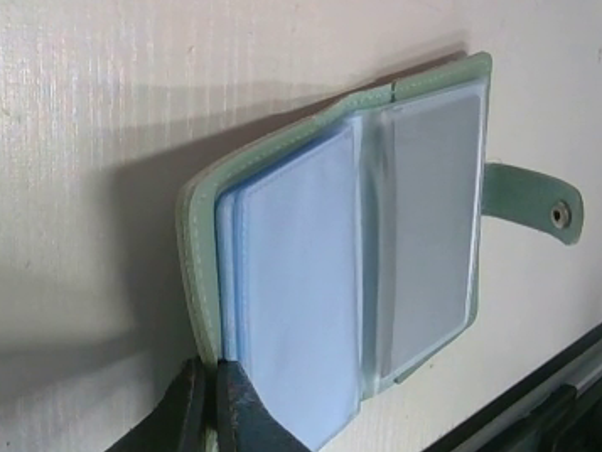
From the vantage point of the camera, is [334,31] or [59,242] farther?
[334,31]

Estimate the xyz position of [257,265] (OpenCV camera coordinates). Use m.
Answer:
(-0.010, 0.009, 0.146)

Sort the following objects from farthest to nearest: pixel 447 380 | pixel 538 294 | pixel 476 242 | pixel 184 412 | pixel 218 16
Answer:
pixel 538 294
pixel 447 380
pixel 476 242
pixel 218 16
pixel 184 412

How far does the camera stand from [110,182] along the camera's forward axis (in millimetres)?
130

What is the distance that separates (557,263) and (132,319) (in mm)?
290

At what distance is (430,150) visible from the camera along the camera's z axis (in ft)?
0.679

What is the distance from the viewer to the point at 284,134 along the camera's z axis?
0.158 m

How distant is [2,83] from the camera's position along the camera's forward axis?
0.109 meters

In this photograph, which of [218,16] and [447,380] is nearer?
[218,16]

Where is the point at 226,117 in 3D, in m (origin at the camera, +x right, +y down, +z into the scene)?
(-0.017, -0.024, 0.153)

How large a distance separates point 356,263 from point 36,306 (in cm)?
9.0

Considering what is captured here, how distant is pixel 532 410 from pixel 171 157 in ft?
1.083

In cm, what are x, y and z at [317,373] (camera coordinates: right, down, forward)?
(0.4, 4.0, 17.7)

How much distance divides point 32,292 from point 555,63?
0.258 m

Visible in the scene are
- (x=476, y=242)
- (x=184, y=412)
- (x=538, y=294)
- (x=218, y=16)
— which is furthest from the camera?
(x=538, y=294)

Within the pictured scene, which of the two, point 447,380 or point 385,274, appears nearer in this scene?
point 385,274

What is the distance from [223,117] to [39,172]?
48mm

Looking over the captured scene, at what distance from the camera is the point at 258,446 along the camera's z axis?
3.57 inches

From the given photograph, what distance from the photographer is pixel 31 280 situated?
0.391 ft

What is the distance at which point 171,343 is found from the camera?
152 millimetres

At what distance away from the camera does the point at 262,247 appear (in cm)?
14.6

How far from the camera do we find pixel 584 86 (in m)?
0.341

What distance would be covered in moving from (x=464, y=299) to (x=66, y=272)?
167 millimetres
